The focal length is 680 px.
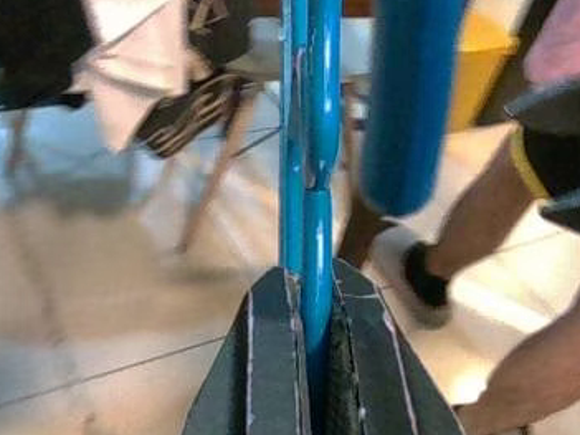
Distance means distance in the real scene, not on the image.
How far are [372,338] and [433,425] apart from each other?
0.013m

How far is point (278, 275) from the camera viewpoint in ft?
0.305

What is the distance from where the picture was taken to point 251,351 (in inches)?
3.14

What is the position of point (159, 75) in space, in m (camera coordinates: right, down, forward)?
(-0.125, -0.136, 0.635)

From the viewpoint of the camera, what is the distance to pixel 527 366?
3.000 feet

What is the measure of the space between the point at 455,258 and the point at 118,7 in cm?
80.6

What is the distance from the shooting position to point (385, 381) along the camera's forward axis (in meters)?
0.078

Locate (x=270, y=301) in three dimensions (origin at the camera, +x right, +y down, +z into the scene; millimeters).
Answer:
(-3, 11, 88)

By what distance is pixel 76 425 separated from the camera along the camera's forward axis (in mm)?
947

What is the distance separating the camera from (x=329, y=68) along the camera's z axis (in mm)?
94

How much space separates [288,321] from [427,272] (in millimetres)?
1210

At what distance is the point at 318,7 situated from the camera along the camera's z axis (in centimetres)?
9.5

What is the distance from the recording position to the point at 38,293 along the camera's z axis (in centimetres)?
113.0

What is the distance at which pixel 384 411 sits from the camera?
0.074 m

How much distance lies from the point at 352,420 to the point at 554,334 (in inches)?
34.81

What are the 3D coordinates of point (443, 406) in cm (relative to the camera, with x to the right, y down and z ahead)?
(1.7, 2.1, 7.7)
